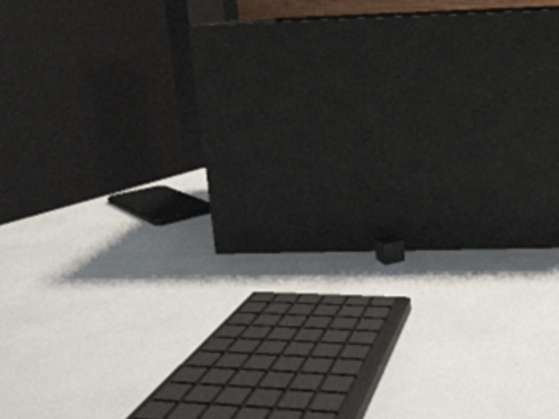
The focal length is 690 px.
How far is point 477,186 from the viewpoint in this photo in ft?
2.03

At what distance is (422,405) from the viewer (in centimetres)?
41.0

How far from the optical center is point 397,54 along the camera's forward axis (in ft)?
1.98

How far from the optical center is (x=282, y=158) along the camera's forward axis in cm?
66.2

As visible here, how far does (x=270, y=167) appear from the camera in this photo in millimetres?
668

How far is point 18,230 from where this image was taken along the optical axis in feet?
2.82

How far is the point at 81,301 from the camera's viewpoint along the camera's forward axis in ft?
2.08

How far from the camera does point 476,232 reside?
2.077ft
